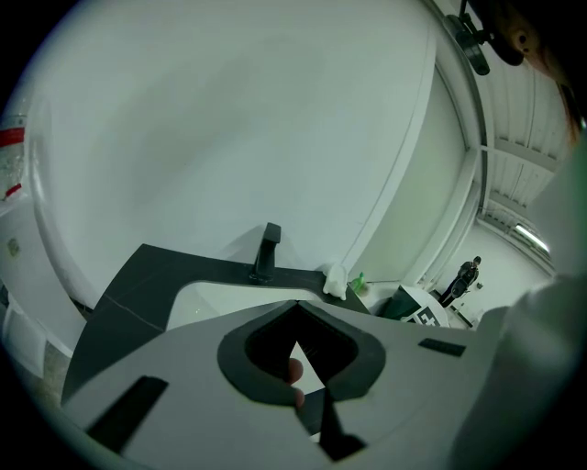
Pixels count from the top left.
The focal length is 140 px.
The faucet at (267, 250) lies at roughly 37.1 cm from the camera.
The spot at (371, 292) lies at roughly 114.8 cm from the camera.
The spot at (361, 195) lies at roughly 47.1 cm from the camera.
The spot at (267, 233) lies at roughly 33.8 cm from the camera.
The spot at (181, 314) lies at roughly 23.7 cm from the camera.
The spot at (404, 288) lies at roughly 101.7 cm from the camera.
